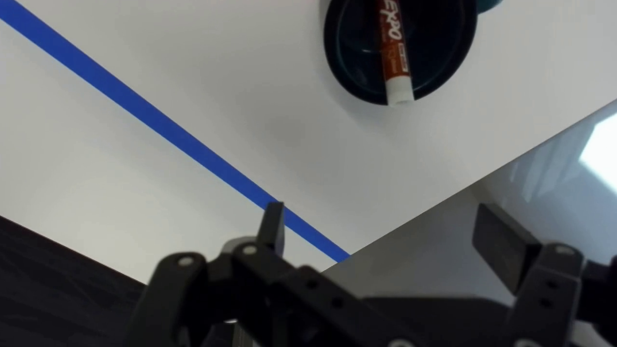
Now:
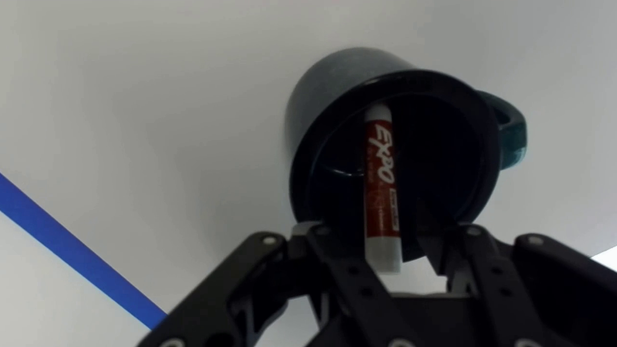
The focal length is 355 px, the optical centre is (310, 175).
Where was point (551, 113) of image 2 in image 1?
out of view
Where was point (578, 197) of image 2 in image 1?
[596, 37]
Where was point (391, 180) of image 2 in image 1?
[399, 37]
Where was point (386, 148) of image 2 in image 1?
[393, 14]
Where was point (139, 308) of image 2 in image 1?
[244, 186]
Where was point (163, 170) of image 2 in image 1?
[243, 75]
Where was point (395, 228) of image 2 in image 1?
[405, 70]
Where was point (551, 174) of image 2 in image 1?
[564, 19]
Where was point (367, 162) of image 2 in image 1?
[380, 28]
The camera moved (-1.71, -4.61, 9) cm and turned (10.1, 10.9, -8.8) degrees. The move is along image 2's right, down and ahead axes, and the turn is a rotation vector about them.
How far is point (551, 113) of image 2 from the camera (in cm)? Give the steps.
Match in image 1: out of view, so can't triangulate
Depth ≈ 25.9 cm
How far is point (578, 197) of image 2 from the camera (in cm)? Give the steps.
Match in image 1: (596, 37)
Lens distortion: small
Without the rotation = (596, 37) rotated by (-10.1, -10.9, 8.8) degrees = (501, 150)
Disparity in x = 501 − 578 = -77 px
Pixels from centre = 501 − 310 = 191 px
Depth = (focal length × move right − pixels from centre × move ahead) / disparity = (355 × (-1.71) − 191 × 9) / (-77) = (-607.05 − 1719) / (-77) = -2326.05 / (-77) = 30.2 cm
